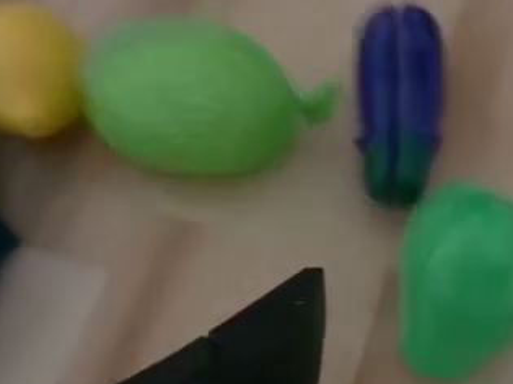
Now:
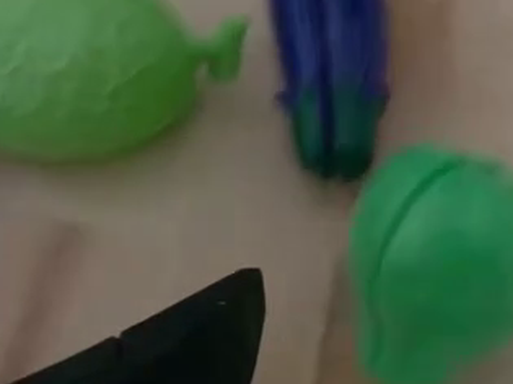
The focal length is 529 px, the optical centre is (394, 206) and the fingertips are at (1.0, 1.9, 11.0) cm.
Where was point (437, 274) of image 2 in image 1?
[462, 283]
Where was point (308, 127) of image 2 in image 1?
[377, 165]
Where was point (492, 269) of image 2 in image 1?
[505, 284]
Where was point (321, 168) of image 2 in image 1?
[384, 197]
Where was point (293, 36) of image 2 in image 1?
[372, 96]
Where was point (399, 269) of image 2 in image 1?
[434, 281]
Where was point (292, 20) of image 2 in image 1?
[372, 83]
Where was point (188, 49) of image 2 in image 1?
[293, 103]
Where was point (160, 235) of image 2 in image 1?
[256, 236]
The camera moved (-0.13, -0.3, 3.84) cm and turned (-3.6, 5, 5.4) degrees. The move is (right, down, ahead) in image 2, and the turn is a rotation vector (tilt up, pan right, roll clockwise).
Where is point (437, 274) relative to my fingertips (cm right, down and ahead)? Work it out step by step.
In image 1: (462, 283)
Lens distortion: small
Without the rotation = (462, 283) rotated by (3.6, -5, -5.4) degrees = (421, 244)
Disparity in y = 244 − 274 = -30 px
Pixels from centre = 244 − 206 = 38 px
Depth = (focal length × move down − pixels from centre × move ahead) ÷ disparity = (529 × (-0.3) − 38 × 3.84) ÷ (-30) = (-158.7 − 145.92) ÷ (-30) = -304.62 ÷ (-30) = 10.2 cm
Right of the camera = (x − centre x) × depth ÷ focal length = (437 − 394) × 10.2 ÷ 529 = 0.8 cm
Down from the camera = (y − centre y) × depth ÷ focal length = (274 − 206) × 10.2 ÷ 529 = 1.3 cm
Offset = (right, down, depth) − fingertips = (0.8, 1.3, 10.2) − (1.0, 1.9, 11.0) = (-0.2, -0.6, -0.8) cm
Is that point where the fingertips would close? yes
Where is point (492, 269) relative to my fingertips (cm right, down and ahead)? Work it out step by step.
In image 1: (505, 284)
Lens distortion: small
Without the rotation = (505, 284) rotated by (3.6, -5, -5.4) degrees = (462, 241)
Disparity in x = 462 − 492 = -30 px
Pixels from centre = 462 − 394 = 68 px
Depth = (focal length × move right − pixels from centre × move ahead) ÷ disparity = (529 × (-0.13) − 68 × 3.84) ÷ (-30) = (-68.77 − 261.12) ÷ (-30) = -329.89 ÷ (-30) = 11.0 cm
Right of the camera = (x − centre x) × depth ÷ focal length = (492 − 394) × 11.0 ÷ 529 = 2.0 cm
Down from the camera = (y − centre y) × depth ÷ focal length = (269 − 206) × 11.0 ÷ 529 = 1.3 cm
Offset = (right, down, depth) − fingertips = (2.0, 1.3, 11.0) − (1.0, 1.9, 11.0) = (1.0, -0.6, 0.0) cm
Is that point where the fingertips would close? yes
